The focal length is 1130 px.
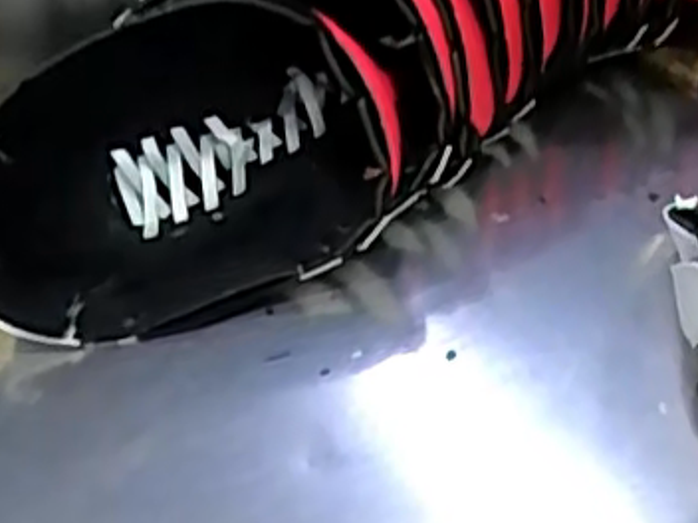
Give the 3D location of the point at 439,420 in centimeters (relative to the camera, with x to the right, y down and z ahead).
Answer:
(3.7, 6.5, 46.5)

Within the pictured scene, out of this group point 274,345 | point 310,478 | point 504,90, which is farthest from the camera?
point 504,90

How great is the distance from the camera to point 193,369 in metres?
0.515

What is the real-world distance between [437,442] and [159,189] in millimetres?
198

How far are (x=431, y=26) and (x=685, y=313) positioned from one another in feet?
0.607

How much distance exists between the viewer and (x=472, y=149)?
556 millimetres

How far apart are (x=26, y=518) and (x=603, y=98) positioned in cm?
38.2

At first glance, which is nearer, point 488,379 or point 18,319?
point 488,379

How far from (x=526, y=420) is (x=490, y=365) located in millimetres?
40

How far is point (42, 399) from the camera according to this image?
1.703 feet

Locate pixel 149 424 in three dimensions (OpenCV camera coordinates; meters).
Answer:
(-0.082, 0.068, 0.492)

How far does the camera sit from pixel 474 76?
0.544 meters

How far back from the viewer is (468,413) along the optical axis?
46.3 cm

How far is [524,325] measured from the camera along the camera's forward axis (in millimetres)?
498

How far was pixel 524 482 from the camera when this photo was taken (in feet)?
1.417

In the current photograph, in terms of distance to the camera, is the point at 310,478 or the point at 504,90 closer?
the point at 310,478

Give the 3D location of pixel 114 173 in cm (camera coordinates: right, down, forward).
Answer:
(-11.1, -4.3, 55.8)

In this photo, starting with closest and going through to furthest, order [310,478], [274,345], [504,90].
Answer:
[310,478], [274,345], [504,90]

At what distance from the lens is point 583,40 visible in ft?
1.943

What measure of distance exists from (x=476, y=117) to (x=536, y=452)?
0.600 feet

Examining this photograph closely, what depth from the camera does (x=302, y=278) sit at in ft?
1.758

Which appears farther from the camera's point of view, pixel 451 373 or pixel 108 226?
pixel 108 226

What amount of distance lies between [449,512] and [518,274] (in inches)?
5.66
